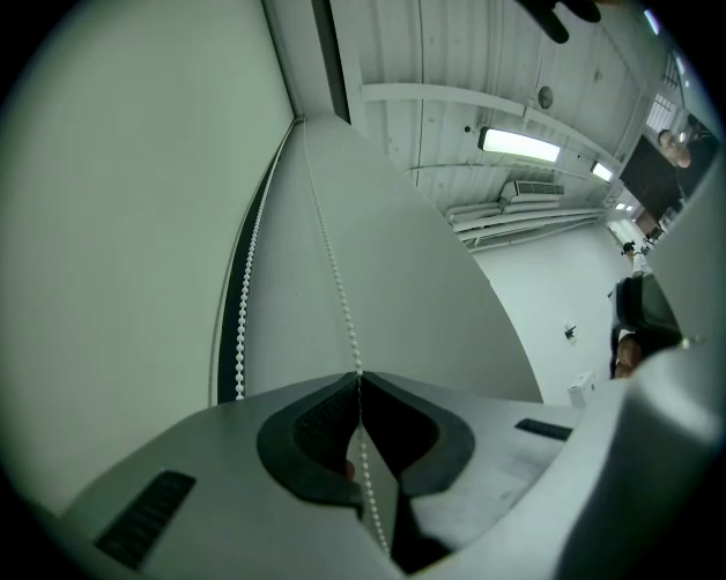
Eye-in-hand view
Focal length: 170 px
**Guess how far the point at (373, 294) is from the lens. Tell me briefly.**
The camera is 14.9 centimetres from the point at (373, 294).

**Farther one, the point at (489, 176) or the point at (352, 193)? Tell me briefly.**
The point at (489, 176) is further away.

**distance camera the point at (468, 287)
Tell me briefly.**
Looks like 14.0 centimetres.

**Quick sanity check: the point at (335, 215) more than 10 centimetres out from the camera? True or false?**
True.

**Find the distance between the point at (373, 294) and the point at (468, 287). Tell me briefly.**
Estimated: 8.4 centimetres.

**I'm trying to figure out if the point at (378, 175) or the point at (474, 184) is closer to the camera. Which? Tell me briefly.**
The point at (378, 175).

